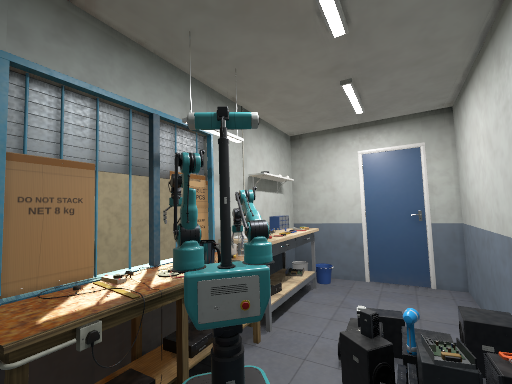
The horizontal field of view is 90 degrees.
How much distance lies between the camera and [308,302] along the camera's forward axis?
316.2 centimetres

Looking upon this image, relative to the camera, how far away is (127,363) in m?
1.78

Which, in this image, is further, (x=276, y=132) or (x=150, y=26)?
(x=276, y=132)

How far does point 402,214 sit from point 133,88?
3.75 metres

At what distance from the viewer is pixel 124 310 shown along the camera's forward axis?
3.884ft

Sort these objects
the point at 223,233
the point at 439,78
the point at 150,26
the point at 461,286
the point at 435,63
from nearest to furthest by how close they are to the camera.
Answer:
the point at 223,233, the point at 150,26, the point at 435,63, the point at 439,78, the point at 461,286

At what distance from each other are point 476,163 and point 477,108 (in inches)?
21.50

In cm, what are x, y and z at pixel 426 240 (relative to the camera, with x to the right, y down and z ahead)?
(240.0, 68.3, 360.0)

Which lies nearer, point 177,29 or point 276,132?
point 177,29

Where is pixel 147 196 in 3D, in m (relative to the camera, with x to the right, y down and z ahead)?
(-2.322, 0.096, 5.472)

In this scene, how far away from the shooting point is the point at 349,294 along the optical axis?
11.172 feet

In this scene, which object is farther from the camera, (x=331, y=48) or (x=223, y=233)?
(x=331, y=48)

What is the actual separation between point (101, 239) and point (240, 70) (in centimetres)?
394.1

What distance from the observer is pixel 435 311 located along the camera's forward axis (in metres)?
2.78

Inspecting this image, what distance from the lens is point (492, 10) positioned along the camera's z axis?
1.79 m

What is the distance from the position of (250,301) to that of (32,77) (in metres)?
1.72

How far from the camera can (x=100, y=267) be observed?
4546 mm

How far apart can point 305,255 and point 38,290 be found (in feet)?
12.26

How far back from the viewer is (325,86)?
2833mm

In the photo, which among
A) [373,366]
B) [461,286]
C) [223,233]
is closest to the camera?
[223,233]

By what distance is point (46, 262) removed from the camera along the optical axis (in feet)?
4.66

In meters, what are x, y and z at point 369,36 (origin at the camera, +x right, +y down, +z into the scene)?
(0.898, -1.231, 2.024)

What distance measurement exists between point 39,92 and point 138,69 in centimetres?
73.5
